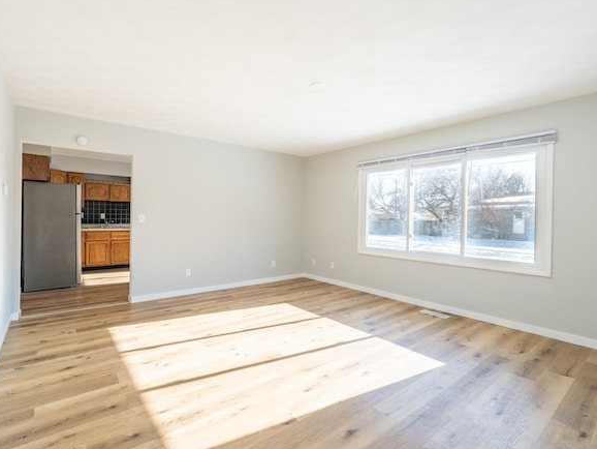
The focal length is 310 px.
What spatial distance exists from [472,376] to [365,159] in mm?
3610

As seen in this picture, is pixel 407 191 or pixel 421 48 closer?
pixel 421 48

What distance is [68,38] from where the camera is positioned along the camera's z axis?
2207 mm

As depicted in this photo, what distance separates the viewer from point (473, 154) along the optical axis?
3987 millimetres

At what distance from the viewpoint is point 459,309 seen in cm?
412

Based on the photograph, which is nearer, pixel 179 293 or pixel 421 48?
pixel 421 48

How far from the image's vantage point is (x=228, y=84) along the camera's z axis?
2.95m

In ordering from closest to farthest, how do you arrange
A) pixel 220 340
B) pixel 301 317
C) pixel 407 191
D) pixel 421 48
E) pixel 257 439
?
1. pixel 257 439
2. pixel 421 48
3. pixel 220 340
4. pixel 301 317
5. pixel 407 191

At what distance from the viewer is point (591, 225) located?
3147 mm

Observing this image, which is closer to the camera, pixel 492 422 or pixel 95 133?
pixel 492 422

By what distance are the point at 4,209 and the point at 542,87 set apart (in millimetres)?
5475

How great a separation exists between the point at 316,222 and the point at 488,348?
3.68 meters

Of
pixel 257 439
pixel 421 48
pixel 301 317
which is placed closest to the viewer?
pixel 257 439

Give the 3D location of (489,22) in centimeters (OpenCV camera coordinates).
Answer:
(123, -131, 200)

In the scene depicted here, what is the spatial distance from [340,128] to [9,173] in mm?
4042

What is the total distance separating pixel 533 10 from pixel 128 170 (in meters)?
8.06

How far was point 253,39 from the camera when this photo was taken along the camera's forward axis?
7.25ft

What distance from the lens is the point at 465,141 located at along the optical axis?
4060mm

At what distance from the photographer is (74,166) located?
6.76 m

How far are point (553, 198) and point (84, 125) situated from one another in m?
5.69

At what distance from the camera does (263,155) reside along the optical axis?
5798 mm

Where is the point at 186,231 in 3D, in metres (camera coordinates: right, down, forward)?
(-1.80, 0.11, 4.92)

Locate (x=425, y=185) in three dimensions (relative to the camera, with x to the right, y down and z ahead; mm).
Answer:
(1863, -575, 4594)
